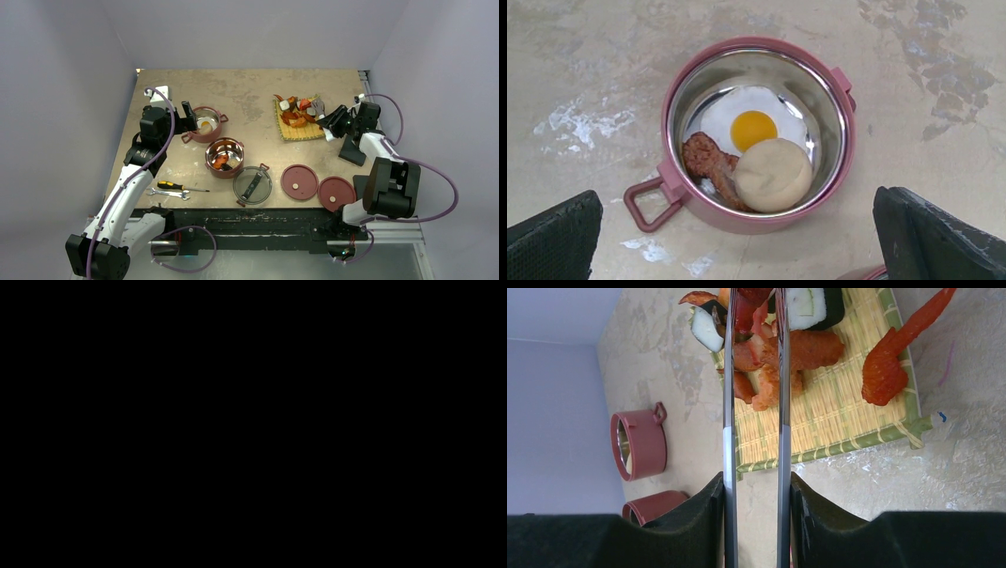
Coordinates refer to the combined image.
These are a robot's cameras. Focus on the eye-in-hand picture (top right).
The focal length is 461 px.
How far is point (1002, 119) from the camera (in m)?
0.461
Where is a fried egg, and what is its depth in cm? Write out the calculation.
Location: (751, 129)
Endpoints: (700, 125), (795, 115)
Apparent size = sqrt((795 - 700)**2 + (125 - 115)**2) = 96 px
Physical size ~ 8.4 cm
Distance from the camera = focal length * physical size / apparent size = 461 * 8.4 / 96 = 40.3 cm
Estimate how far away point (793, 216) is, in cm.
31.5
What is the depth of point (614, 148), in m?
0.374
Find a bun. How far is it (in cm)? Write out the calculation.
Location: (773, 175)
Endpoints: (738, 191), (809, 160)
Apparent size = sqrt((809 - 738)**2 + (191 - 160)**2) = 77 px
Physical size ~ 5.7 cm
Distance from the camera = focal length * physical size / apparent size = 461 * 5.7 / 77 = 34.1 cm
